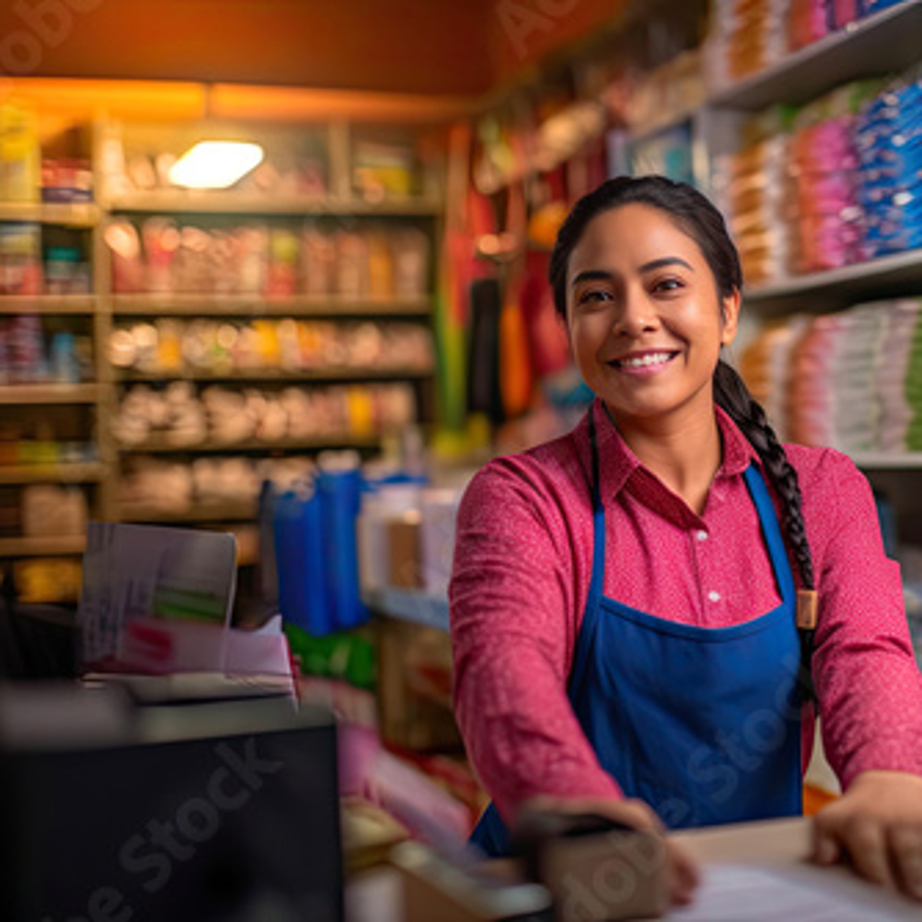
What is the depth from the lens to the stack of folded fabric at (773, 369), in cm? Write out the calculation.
Opposite edges: (801, 314), (781, 437)
True span across the line of sight ≈ 30.4 cm
Span in pixels = √((801 - 781)² + (437 - 314)²) = 125 px
Focal length ≈ 1360 px
Depth = focal length · true span / span in pixels = 1360 · 30.4 / 125 = 330.8 cm
